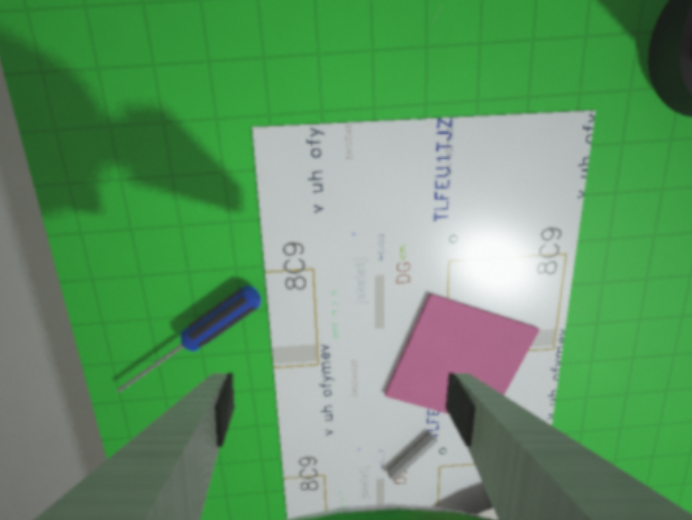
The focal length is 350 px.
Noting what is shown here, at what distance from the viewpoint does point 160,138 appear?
0.204 meters

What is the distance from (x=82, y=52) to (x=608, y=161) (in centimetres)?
34.0

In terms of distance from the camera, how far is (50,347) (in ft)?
2.887

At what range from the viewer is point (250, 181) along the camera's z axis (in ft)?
0.721

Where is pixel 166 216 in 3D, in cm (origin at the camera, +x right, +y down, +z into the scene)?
(-12.0, -2.9, 21.9)

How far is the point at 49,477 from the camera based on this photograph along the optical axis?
1005 mm

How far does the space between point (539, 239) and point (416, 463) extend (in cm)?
20.3

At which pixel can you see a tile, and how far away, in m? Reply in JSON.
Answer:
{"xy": [458, 350], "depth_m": 0.272}

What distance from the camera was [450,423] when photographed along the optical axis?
298 mm

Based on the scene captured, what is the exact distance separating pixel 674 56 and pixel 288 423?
1.143 feet

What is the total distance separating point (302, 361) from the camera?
264 mm

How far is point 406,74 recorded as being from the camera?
212 mm

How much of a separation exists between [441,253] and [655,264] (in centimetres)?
16.0

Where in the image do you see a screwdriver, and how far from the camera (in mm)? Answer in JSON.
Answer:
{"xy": [211, 324], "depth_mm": 228}

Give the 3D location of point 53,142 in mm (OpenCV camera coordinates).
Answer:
(-182, -73, 196)

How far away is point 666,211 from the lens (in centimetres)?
26.4
